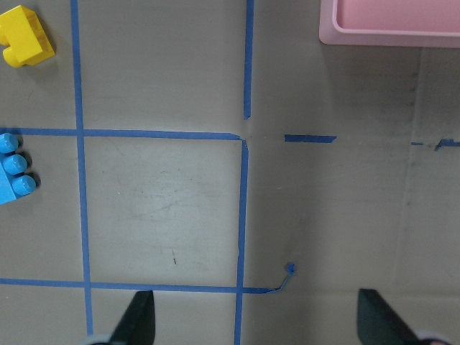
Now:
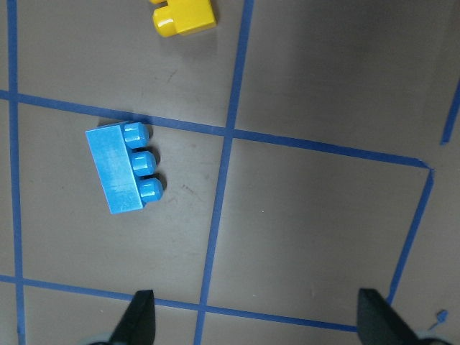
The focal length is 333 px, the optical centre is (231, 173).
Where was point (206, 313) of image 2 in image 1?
[92, 289]
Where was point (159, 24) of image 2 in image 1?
[7, 59]
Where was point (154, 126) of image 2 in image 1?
[23, 136]
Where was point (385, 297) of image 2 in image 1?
[236, 256]
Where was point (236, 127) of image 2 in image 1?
[84, 128]
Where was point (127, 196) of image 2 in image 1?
[1, 191]
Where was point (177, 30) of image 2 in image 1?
[19, 61]
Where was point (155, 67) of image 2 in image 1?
[17, 90]
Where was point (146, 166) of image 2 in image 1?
[15, 165]
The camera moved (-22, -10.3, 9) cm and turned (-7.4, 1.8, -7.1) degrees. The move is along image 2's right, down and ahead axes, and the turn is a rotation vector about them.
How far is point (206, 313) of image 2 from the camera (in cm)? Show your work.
Match in image 1: (92, 289)
Lens distortion: small
Without the rotation = (92, 289) rotated by (7.4, -1.8, 7.1) degrees = (74, 226)
Shift in x = 74 - 206 = -132 px
Pixels from centre = 74 - 231 = -157 px
Depth = (focal length * move right - pixels from centre * move ahead) / shift = (333 * (-22) - (-157) * 9) / (-132) = (-7326 - (-1413)) / (-132) = -5913 / (-132) = 44.8 cm
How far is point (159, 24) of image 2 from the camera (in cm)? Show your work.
Match in image 1: (7, 59)
Lens distortion: small
Without the rotation = (7, 59) rotated by (7.4, -1.8, 7.1) degrees = (-3, -25)
Shift in x = -3 - 159 = -162 px
Pixels from centre = -3 - 231 = -234 px
Depth = (focal length * move right - pixels from centre * move ahead) / shift = (333 * (-22) - (-234) * 9) / (-162) = (-7326 - (-2106)) / (-162) = -5220 / (-162) = 32.2 cm
